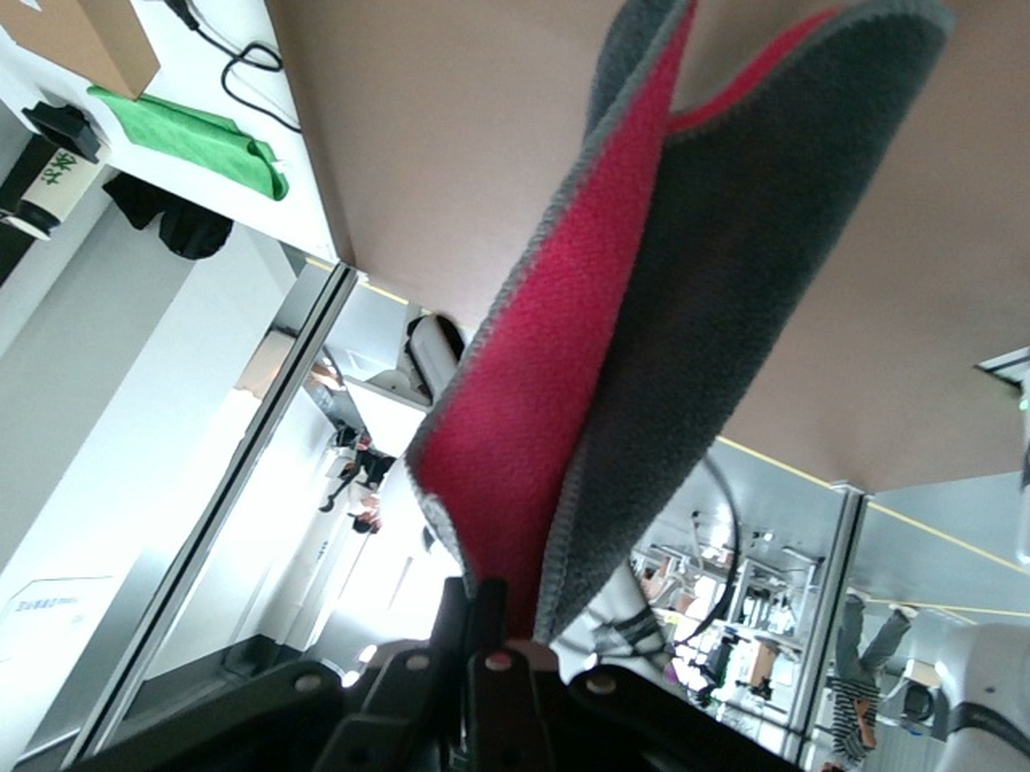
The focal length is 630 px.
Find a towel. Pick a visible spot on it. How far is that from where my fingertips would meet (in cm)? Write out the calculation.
Where the fingertips would meet: pixel (478, 615), depth ≈ 16.4 cm
Towel: pixel (210, 140), depth ≈ 98.0 cm
Forward = object depth − fingertip depth = 98.0 − 16.4 = 81.6 cm
Right of the fingertips ≈ -48.0 cm
Down from the fingertips ≈ -45.4 cm
Straight-line distance = √(forward² + right² + down²) = √(81.6² + (-48.0)² + (-45.4)²) = 105.0 cm
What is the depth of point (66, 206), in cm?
116.6
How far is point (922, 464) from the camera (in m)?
1.036
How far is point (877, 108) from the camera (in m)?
0.173
